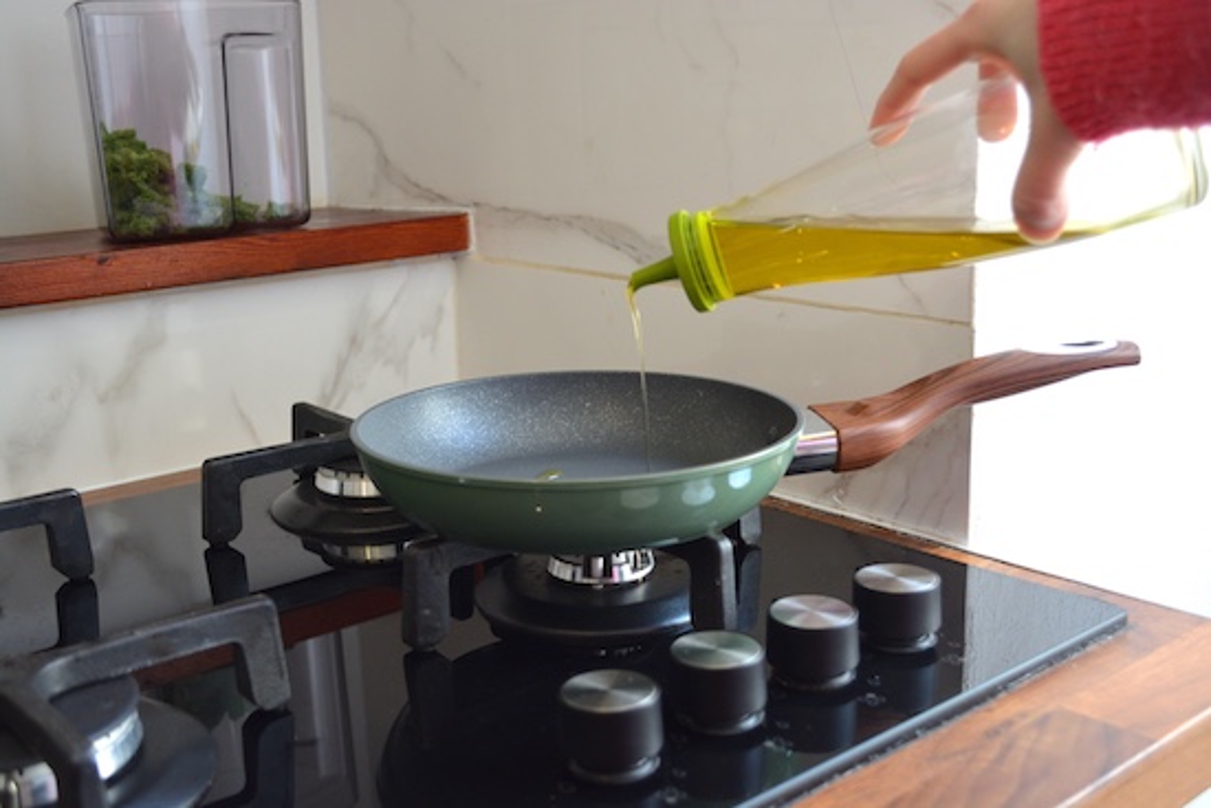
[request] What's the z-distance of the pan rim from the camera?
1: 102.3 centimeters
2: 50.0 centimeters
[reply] 1
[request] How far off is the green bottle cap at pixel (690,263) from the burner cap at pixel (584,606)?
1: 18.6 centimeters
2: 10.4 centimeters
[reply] 1
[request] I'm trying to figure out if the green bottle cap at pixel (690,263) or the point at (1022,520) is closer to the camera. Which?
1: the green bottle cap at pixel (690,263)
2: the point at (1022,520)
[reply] 1
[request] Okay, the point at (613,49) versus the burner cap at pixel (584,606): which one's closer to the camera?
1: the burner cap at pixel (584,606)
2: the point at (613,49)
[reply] 1
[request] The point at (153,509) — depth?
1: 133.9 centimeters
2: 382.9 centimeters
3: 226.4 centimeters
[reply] 1
